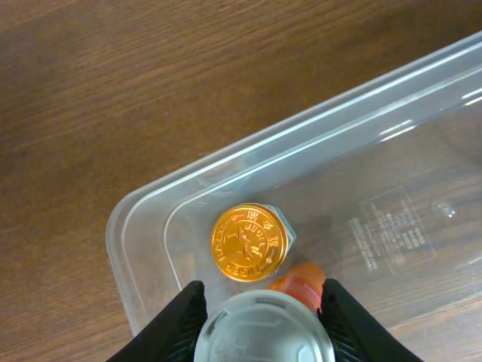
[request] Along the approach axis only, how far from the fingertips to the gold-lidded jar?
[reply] Roughly 6.4 centimetres.
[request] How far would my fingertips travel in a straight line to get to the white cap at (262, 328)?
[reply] Roughly 1.6 centimetres.
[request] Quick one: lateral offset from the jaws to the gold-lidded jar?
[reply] 0.7 centimetres left.
